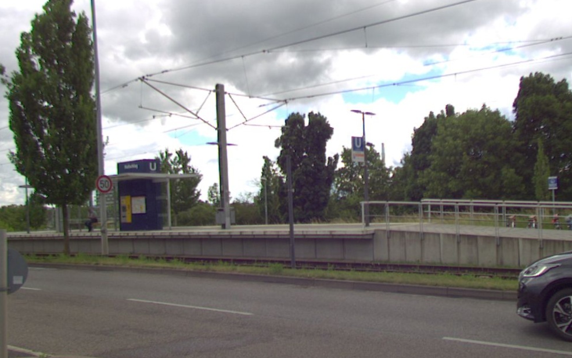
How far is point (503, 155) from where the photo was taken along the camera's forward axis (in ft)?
127

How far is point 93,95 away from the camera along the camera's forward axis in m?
22.7

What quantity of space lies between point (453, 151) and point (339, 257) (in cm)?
2146

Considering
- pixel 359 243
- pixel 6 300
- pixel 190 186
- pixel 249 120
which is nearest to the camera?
pixel 6 300

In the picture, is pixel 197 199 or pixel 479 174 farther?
pixel 197 199

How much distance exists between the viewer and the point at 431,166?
41317mm

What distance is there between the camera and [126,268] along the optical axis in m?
16.2

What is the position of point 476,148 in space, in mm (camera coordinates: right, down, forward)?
(13048, -2012, 39372)

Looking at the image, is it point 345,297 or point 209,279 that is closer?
point 345,297

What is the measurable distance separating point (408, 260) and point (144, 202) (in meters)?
16.0

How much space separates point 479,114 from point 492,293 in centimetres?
3146

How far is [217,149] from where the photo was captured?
2636cm

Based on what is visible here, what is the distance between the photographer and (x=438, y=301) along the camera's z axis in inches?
371

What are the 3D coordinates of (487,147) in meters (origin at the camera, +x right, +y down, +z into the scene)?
(13.53, -2.00, 38.51)

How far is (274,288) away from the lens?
1171 cm

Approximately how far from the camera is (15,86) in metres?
21.6

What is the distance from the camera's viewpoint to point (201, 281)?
13.5m

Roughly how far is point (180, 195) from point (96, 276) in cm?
3370

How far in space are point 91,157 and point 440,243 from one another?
41.4 feet

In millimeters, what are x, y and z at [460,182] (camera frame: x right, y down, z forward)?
(11778, 257, 38734)

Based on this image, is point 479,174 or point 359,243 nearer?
point 359,243

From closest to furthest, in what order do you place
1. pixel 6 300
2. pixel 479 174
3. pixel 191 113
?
pixel 6 300 < pixel 191 113 < pixel 479 174

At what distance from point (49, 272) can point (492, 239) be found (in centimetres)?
1307
